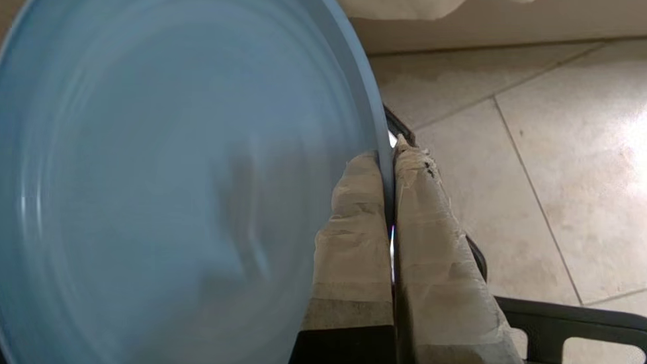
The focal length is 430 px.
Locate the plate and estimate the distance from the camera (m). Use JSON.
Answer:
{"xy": [158, 194], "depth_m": 0.193}

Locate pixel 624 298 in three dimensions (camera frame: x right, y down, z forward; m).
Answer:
(0.415, 0.160, 0.552)

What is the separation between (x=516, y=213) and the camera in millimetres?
614

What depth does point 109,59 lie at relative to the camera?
0.634 feet

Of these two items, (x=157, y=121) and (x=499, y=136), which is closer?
(x=157, y=121)

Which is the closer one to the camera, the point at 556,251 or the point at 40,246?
the point at 40,246

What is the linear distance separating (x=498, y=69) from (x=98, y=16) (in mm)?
566

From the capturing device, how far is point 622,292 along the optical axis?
0.55 meters

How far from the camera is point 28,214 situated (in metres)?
0.20

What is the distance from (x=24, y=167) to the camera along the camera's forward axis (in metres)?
0.20

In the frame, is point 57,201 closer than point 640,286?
Yes

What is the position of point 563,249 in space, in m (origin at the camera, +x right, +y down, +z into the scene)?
(0.346, 0.098, 0.586)

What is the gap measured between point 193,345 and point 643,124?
61.6 cm

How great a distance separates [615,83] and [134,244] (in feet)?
2.03

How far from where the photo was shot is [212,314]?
7.17 inches

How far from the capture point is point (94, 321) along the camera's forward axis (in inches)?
7.71

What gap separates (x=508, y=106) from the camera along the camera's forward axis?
612 mm

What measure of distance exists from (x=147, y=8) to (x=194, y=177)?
0.07 m
